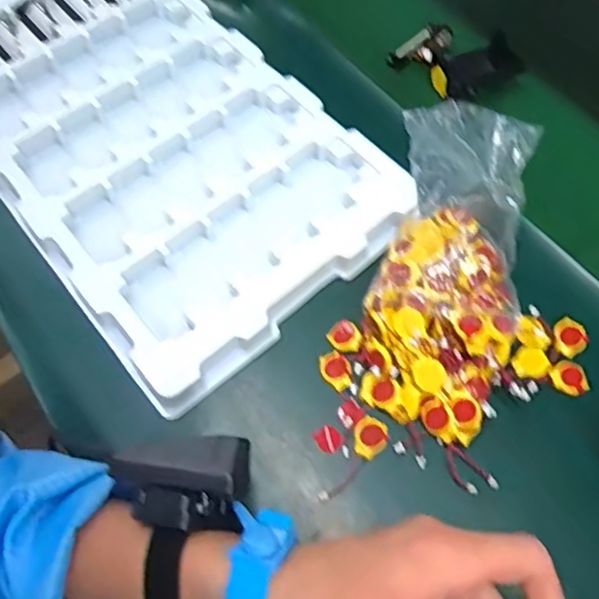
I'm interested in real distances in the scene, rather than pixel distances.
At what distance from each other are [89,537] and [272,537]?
10.0 cm

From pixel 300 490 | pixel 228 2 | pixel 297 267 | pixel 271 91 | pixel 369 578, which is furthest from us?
pixel 228 2

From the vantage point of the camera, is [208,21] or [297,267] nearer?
[297,267]

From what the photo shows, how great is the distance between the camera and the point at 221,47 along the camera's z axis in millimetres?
507

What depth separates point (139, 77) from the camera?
489mm

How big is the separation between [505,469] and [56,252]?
336 mm

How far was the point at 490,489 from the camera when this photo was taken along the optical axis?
37.5cm

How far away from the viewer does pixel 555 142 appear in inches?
19.84

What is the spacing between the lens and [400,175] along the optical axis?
1.445 ft

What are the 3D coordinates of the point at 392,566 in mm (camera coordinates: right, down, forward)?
(40, 114, 267)

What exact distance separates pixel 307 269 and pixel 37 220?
0.202 metres

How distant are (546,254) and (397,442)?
0.174m

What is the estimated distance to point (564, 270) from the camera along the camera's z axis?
429 mm

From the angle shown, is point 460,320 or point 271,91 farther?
point 271,91

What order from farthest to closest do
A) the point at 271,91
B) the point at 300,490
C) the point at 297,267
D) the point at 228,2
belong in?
the point at 228,2 > the point at 271,91 > the point at 297,267 > the point at 300,490

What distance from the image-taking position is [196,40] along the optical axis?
1.666ft

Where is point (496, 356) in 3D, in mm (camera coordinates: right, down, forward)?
(124, 35, 384)

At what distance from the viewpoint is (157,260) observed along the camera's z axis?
43.2 cm

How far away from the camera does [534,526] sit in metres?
0.371

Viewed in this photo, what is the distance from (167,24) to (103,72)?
8.0 centimetres

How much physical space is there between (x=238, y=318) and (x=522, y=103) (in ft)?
1.023

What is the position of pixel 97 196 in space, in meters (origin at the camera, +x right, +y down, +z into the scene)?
(-0.156, -0.080, 0.451)
